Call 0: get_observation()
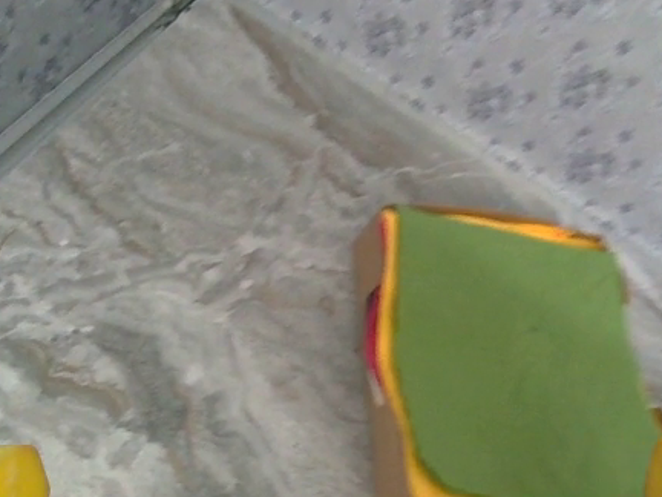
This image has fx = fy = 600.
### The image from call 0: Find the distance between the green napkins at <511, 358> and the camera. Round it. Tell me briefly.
Depth: 0.41m.

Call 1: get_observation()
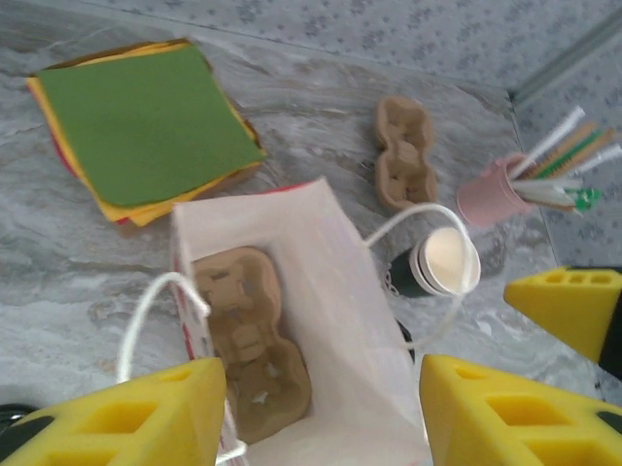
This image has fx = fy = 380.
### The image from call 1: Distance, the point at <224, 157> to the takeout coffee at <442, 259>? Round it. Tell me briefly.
Best guess: 0.33m.

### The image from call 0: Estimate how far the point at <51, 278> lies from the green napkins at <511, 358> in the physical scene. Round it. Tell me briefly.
0.31m or so.

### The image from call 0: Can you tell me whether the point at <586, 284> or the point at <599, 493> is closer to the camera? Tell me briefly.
Pretty sure it's the point at <599, 493>.

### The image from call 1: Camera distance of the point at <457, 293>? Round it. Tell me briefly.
I'd estimate 0.48m.

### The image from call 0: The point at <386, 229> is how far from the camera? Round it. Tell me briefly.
0.42m, roughly.

